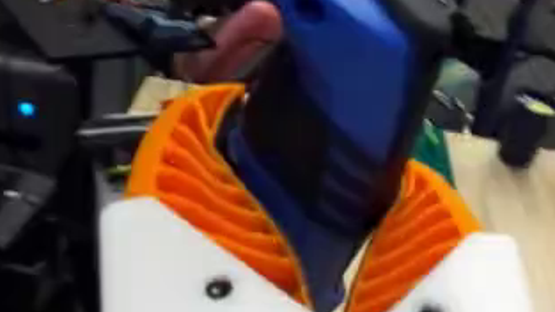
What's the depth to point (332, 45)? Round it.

Maybe 15 centimetres.

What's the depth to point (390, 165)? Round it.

Maybe 17 centimetres.

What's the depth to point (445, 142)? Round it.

Maybe 98 centimetres.

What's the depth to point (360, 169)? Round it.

Maybe 17 centimetres.

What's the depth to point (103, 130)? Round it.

Maybe 34 centimetres.

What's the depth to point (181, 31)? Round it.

Maybe 110 centimetres.

